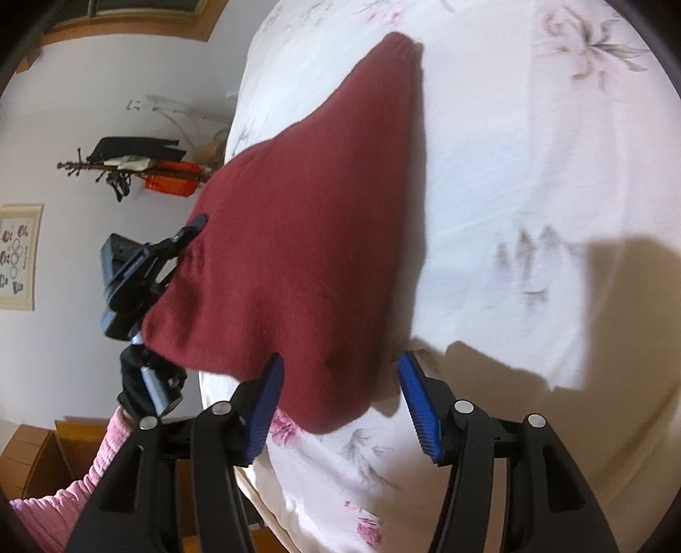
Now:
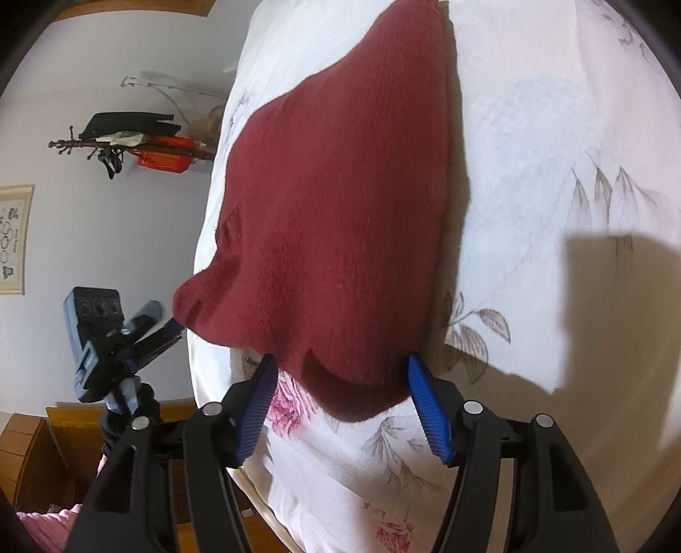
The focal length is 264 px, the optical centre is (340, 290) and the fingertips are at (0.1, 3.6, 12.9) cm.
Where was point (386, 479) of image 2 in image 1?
[360, 480]
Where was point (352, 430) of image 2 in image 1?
[331, 438]
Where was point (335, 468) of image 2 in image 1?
[321, 471]
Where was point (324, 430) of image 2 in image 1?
[312, 439]
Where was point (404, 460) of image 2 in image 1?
[370, 463]
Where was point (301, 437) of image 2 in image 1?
[295, 446]
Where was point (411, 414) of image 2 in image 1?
[374, 425]
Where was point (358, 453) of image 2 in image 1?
[337, 457]
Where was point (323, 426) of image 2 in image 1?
[311, 436]
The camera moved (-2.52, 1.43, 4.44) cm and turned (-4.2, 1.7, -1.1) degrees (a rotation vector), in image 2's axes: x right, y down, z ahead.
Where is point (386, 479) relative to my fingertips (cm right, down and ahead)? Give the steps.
Same point in image 1: (360, 480)
Lens distortion: too large to triangulate
Estimated depth: about 15.0 cm
Right of the camera: about 3.3 cm
Down from the camera: about 13.5 cm
From the fingertips = (right, down, depth) - fingertips = (3.3, 13.5, 15.0) - (0.1, 3.6, 12.9) = (3.2, 9.9, 2.1) cm
Would closing now pinch that exact spot? no
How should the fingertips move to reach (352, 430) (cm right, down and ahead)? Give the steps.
Same point in image 1: (331, 438)
Lens distortion: too large to triangulate
Estimated depth: about 17.9 cm
Right of the camera: about 0.9 cm
Down from the camera: about 10.6 cm
From the fingertips = (right, down, depth) - fingertips = (0.9, 10.6, 17.9) - (0.1, 3.6, 12.9) = (0.8, 7.0, 5.0) cm
Would closing now pinch that exact spot? no
